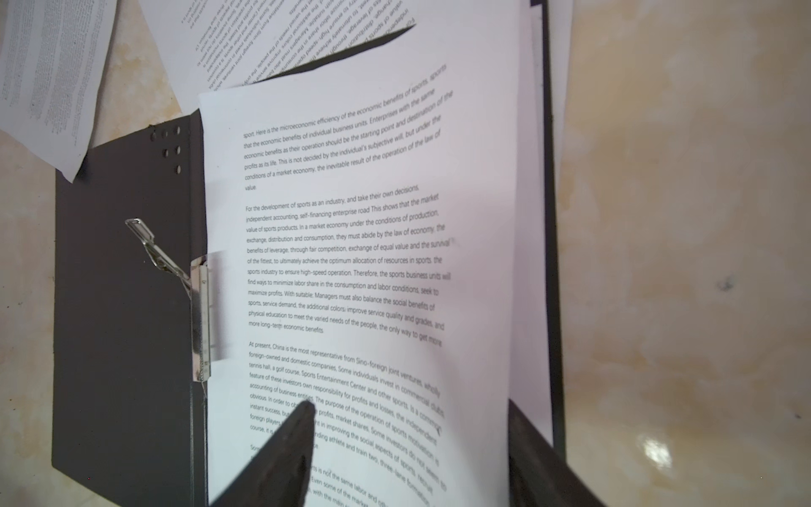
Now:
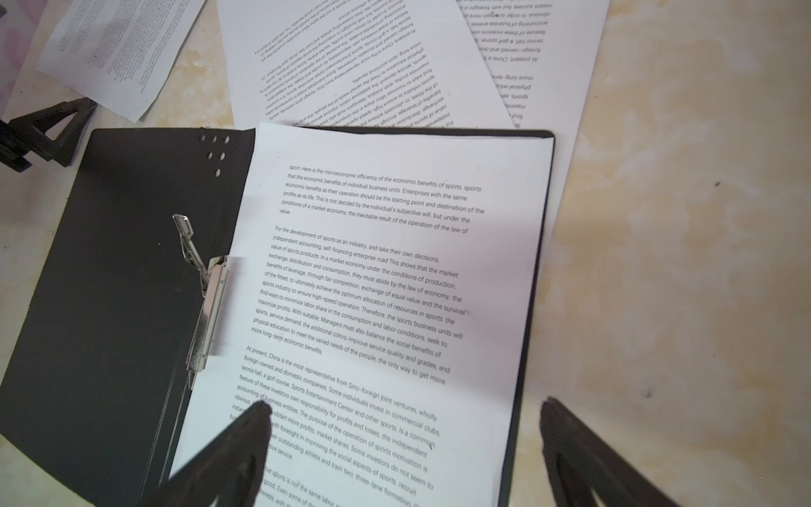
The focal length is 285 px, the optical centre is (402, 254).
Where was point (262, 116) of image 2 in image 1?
[206, 91]
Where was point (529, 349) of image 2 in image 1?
[559, 269]
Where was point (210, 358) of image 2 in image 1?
[216, 363]
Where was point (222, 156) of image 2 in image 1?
[178, 150]
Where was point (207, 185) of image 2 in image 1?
[172, 185]
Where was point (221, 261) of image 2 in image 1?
[202, 262]
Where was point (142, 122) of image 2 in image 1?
[97, 140]
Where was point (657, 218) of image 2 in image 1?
[709, 49]
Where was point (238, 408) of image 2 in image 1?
[257, 407]
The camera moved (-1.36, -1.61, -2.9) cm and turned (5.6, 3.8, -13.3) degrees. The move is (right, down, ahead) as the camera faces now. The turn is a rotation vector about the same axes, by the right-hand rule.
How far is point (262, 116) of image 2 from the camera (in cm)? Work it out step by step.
In image 1: (206, 91)
Lens distortion: small, but non-square pixels can throw off triangulation
Depth ≈ 25.1 cm
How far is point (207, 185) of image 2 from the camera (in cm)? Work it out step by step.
In image 1: (172, 185)
Lens distortion: small
Without the rotation = (172, 185) rotated by (-5.6, -3.8, 13.3) degrees = (166, 157)
Parallax in x = 166 − 207 = -41 px
Pixels from centre = 166 − 402 = -236 px
Depth = (focal length × move right − pixels from centre × move ahead) ÷ parallax = (285 × (-1.36) − (-236) × (-2.9)) ÷ (-41) = (-387.6 − 684.4) ÷ (-41) = -1072 ÷ (-41) = 26.1 cm
